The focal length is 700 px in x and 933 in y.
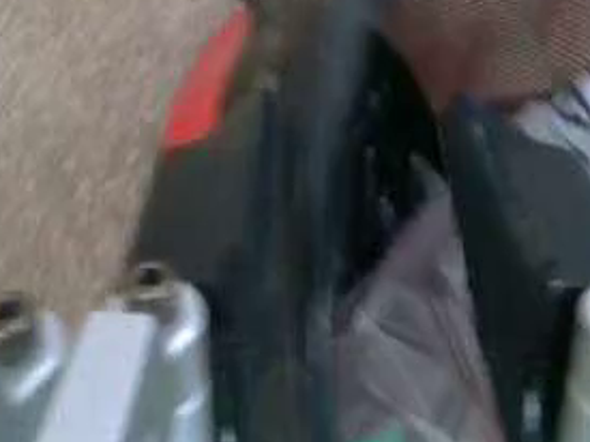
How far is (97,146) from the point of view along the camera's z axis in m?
0.355

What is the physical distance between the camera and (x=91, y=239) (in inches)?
14.02

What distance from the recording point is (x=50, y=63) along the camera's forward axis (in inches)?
13.55

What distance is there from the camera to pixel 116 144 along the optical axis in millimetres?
358

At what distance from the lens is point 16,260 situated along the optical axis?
1.125 feet

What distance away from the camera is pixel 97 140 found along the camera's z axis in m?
0.355

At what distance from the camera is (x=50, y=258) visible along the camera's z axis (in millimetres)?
349

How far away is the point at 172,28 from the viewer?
0.366 meters
